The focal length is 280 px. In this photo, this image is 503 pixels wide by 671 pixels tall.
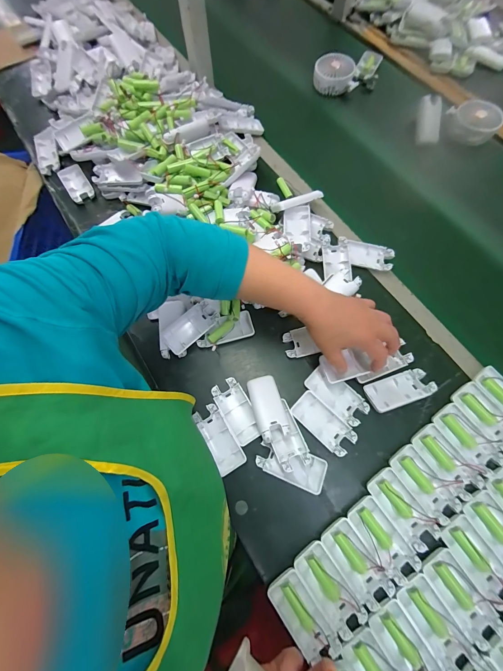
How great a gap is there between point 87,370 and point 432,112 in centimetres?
79.6

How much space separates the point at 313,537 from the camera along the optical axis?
39.7 centimetres

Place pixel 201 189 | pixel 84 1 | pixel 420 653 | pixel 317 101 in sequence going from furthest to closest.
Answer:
pixel 84 1
pixel 317 101
pixel 201 189
pixel 420 653

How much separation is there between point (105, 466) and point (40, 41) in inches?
44.52

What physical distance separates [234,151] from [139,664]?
0.712 meters

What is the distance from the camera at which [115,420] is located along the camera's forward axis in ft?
0.805

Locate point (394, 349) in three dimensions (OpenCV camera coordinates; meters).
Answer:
(0.202, 0.018, 0.416)

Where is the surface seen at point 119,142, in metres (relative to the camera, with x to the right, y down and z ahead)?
(-0.263, -0.382, 0.535)

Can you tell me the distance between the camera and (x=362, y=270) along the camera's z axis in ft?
1.652

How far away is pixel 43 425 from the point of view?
0.636 ft

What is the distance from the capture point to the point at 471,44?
0.650m

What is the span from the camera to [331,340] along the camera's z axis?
1.202 ft

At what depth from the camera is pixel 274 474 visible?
0.409m

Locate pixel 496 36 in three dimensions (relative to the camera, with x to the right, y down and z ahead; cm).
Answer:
(57.0, -70.2, 66.2)

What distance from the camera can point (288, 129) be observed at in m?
0.746

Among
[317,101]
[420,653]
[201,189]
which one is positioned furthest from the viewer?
[317,101]

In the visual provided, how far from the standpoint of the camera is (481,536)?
0.388 meters

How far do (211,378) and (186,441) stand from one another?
158 mm

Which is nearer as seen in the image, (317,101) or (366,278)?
(366,278)

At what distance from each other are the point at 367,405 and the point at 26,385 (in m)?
0.415

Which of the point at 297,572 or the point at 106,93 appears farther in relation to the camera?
the point at 106,93

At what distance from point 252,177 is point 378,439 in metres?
0.520

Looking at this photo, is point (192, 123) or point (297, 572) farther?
point (192, 123)
